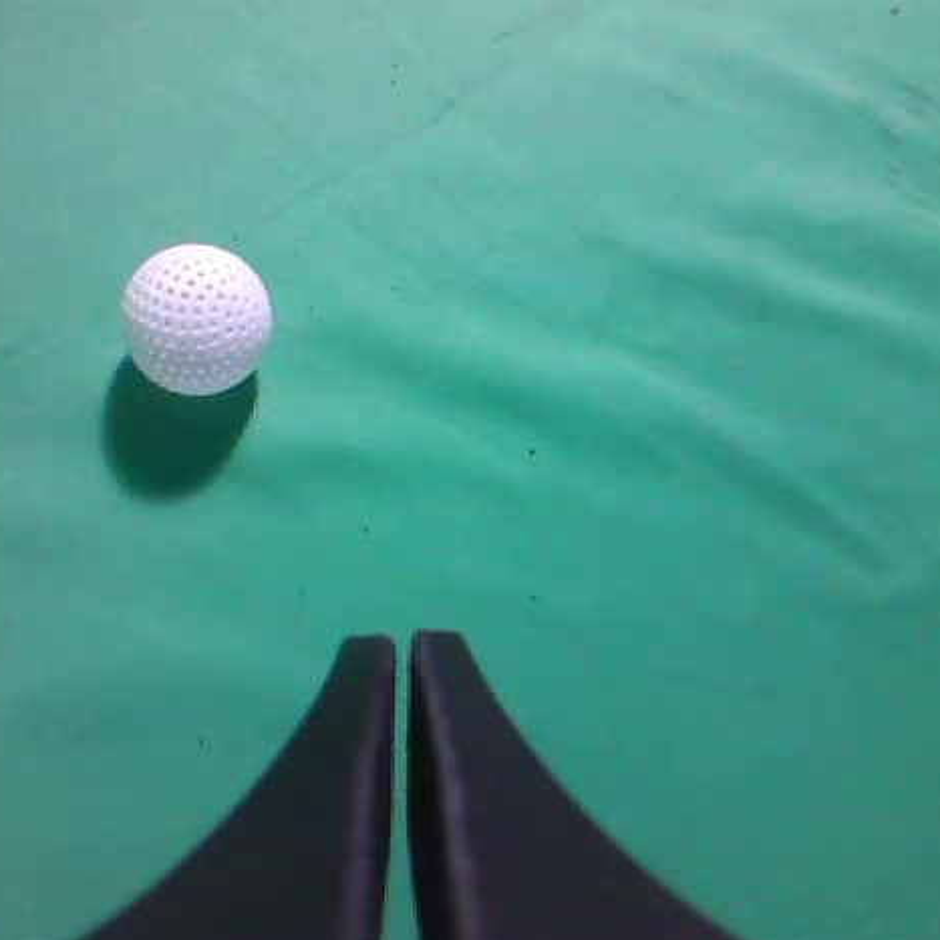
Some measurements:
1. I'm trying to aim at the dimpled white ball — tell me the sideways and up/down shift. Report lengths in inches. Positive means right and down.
(-2.0, -0.7)
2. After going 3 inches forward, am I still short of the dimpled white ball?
Yep.
